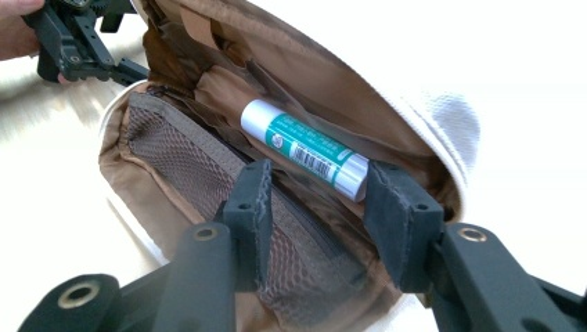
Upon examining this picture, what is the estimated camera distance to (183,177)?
185 mm

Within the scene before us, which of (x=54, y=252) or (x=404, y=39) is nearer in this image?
(x=54, y=252)

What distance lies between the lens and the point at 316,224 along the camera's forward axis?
13.1cm

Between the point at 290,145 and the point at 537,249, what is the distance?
14.5 cm

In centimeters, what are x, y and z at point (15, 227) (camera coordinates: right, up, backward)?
(-19.2, -4.3, -20.7)

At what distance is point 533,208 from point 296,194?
5.60 inches

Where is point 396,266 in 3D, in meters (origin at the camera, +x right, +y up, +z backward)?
(0.027, -0.026, -0.078)

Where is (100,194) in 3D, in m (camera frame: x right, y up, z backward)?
(-0.140, -0.021, -0.217)

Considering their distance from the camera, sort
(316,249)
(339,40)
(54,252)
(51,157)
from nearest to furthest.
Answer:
(339,40) → (316,249) → (54,252) → (51,157)

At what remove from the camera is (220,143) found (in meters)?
0.165

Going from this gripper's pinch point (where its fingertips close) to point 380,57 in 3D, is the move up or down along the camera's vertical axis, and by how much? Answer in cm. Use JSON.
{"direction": "up", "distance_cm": 3.7}

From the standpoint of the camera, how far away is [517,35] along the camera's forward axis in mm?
276

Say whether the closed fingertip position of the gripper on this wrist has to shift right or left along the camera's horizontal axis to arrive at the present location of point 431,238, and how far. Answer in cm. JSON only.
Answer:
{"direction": "right", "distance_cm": 2.4}

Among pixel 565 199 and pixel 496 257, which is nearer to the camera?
pixel 496 257

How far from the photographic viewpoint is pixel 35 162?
24.4 centimetres

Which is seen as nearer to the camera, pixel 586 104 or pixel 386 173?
pixel 386 173

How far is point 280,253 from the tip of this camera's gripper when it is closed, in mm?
39

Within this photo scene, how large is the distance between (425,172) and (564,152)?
6.77 inches

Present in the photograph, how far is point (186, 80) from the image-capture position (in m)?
0.236

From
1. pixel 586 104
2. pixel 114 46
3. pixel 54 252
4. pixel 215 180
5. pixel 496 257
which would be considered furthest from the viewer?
pixel 114 46

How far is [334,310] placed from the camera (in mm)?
123

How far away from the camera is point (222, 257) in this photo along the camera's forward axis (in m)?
0.060

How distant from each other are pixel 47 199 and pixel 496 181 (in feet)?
1.017

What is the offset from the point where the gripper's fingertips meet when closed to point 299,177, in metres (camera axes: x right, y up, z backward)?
(-0.005, 0.000, -0.040)

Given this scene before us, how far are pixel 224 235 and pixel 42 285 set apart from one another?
185mm

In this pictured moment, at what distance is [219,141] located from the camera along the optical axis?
16.6 centimetres

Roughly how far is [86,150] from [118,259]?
0.113m
